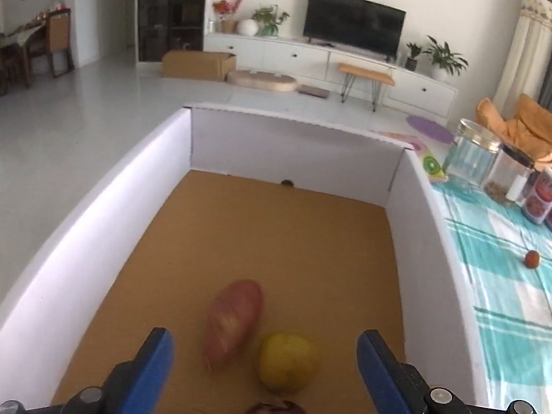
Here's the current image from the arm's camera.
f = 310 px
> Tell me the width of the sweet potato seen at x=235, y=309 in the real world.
about 3.6 centimeters
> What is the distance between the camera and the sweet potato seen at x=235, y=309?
about 23.1 centimeters
